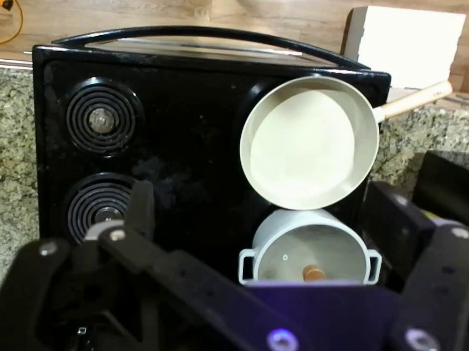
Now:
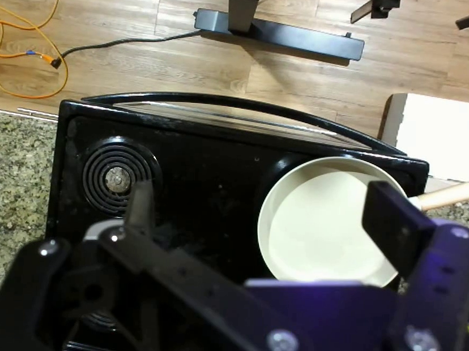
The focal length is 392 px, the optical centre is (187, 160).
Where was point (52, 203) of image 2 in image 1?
[40, 150]
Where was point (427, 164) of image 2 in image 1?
[389, 75]
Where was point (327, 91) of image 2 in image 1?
[290, 11]
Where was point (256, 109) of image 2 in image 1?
[223, 36]
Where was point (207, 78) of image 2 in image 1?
[169, 7]
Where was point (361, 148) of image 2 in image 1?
[328, 66]
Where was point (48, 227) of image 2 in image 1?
[39, 174]
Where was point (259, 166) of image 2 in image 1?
[236, 93]
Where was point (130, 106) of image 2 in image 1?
[101, 46]
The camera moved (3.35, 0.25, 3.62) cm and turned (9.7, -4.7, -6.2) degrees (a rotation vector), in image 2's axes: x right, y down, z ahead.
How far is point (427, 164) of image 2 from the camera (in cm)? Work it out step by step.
Same point in image 1: (389, 75)
Lens distortion: small
With the camera's turn undone = (389, 75) rotated by (-9.7, 4.7, 6.2) degrees = (432, 165)
Shift in x = 432 - 427 = 5 px, too small to triangulate
Depth by eye ≈ 76.6 cm
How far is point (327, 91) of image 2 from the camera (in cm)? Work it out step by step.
Same point in image 1: (290, 11)
Lens distortion: small
With the camera's turn undone = (290, 11) rotated by (-9.7, 4.7, 6.2) degrees = (331, 93)
Shift in x = 331 - 327 = 4 px, too small to triangulate
Depth by eye ≈ 162.1 cm
